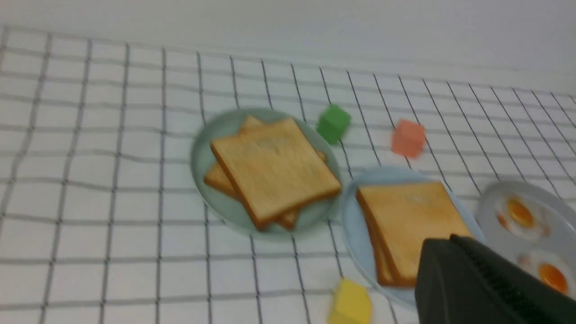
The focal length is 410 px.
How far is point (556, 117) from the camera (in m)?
0.771
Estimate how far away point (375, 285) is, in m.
0.453
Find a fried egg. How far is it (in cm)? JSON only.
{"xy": [519, 213], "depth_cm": 57.4}
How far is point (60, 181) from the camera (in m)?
0.447
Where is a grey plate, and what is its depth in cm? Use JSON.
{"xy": [222, 126], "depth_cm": 55.3}
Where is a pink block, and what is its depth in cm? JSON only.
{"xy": [408, 137], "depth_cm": 58.1}
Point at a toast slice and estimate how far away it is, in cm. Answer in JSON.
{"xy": [281, 177], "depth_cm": 48.1}
